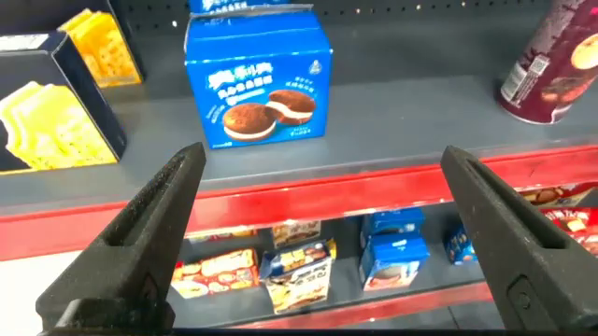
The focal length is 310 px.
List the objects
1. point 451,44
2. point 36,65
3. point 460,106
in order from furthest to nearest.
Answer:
point 451,44
point 460,106
point 36,65

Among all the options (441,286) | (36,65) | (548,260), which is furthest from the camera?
(441,286)

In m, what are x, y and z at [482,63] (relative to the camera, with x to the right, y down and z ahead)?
(0.238, -0.141, 0.393)

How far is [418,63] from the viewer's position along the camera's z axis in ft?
1.267

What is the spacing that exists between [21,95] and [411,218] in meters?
0.561

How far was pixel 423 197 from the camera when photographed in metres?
0.293

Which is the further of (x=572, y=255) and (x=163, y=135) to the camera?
(x=163, y=135)

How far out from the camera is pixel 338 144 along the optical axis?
290 mm

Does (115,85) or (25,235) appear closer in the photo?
(25,235)

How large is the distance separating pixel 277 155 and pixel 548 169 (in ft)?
0.878

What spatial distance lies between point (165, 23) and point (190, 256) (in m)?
0.426

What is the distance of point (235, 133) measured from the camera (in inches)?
10.82

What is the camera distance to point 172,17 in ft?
1.412

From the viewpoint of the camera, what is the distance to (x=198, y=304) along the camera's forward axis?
1.930ft

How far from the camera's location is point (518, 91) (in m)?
0.304

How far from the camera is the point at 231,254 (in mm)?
563

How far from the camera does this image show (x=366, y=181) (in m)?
0.271

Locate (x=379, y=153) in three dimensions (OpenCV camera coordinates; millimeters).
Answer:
(74, -16, 282)

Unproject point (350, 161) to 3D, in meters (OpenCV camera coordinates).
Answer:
(0.046, -0.008, 0.274)

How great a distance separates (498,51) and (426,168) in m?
0.262

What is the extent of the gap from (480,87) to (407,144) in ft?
0.478

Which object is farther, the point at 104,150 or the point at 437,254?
the point at 437,254

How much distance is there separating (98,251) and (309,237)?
576 mm
